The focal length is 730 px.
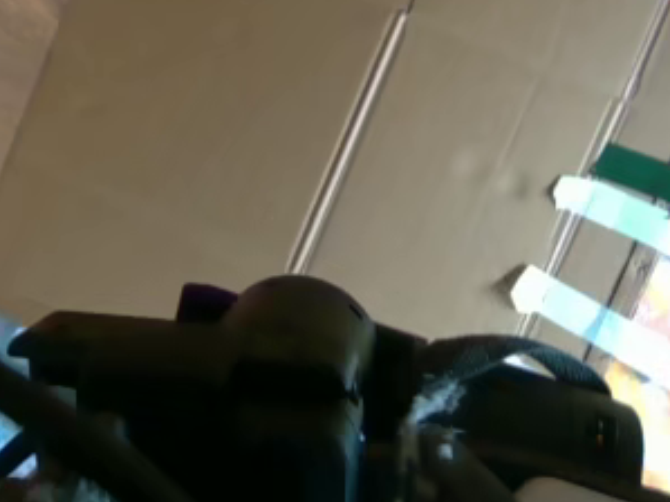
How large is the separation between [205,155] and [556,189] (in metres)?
0.470

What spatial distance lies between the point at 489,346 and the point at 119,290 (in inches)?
33.62

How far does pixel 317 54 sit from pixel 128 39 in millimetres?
261

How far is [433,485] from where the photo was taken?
0.085 metres

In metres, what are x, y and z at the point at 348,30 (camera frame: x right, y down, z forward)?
(0.017, -0.296, 0.961)

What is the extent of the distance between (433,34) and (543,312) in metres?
0.394

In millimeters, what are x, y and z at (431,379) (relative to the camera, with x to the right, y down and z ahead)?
(25, 34, 202)

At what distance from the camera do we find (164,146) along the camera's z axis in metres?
0.979

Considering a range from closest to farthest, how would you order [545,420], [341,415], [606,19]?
[341,415], [545,420], [606,19]

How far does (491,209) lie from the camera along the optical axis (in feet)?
3.218

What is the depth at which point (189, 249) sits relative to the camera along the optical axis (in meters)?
0.992

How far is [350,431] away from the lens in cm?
11.8

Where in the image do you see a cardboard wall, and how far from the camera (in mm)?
(296, 81), 968 mm

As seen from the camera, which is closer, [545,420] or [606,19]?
[545,420]

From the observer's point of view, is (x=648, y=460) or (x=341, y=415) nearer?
(x=341, y=415)

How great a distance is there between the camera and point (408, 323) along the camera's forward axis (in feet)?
3.273

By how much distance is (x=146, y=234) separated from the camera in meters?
0.991

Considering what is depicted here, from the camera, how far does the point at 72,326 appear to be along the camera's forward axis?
0.448 feet
